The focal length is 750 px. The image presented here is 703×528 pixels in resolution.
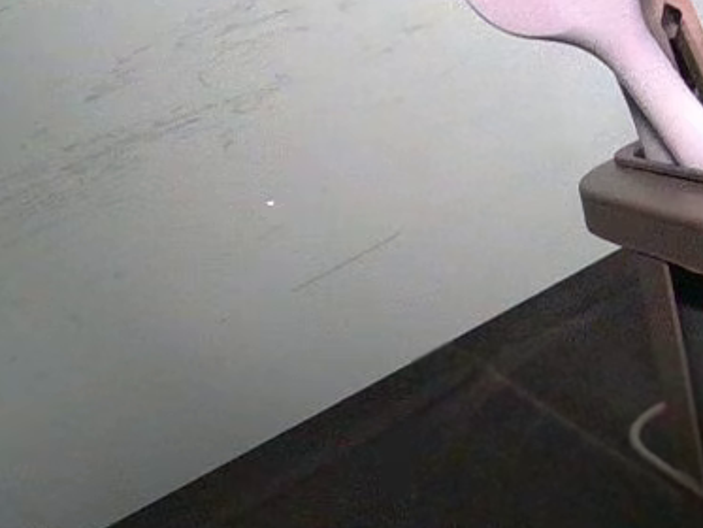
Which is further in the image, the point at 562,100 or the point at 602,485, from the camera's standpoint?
the point at 562,100

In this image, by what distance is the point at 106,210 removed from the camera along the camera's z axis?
64.4 centimetres

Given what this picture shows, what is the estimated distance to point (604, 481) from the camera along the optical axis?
34.6 cm

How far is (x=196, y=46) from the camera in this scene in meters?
0.640

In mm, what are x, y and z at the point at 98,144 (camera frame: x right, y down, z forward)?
(-217, -103, 627)

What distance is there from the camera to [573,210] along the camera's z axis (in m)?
0.852

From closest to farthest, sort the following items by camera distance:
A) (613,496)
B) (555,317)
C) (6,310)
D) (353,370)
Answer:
(613,496)
(555,317)
(6,310)
(353,370)

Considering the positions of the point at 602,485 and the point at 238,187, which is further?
the point at 238,187

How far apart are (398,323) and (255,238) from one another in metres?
0.190

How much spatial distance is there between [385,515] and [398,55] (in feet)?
1.576

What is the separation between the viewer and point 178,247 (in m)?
0.680

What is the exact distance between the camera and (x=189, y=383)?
2.365 ft

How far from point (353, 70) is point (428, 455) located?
42.4 cm

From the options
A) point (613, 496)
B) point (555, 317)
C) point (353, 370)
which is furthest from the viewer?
point (353, 370)

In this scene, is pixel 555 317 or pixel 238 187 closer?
pixel 555 317

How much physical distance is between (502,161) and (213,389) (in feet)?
1.247

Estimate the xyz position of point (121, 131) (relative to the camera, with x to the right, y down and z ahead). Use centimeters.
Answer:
(-19.9, -11.4, 63.2)

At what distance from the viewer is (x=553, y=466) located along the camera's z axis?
1.182 feet

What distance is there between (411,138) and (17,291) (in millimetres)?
398

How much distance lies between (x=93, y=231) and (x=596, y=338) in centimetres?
43.1

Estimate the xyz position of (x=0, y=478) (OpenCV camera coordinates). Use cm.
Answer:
(-33.1, 20.2, 66.8)

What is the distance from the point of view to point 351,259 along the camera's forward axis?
0.756 meters

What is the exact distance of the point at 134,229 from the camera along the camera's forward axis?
0.659 m
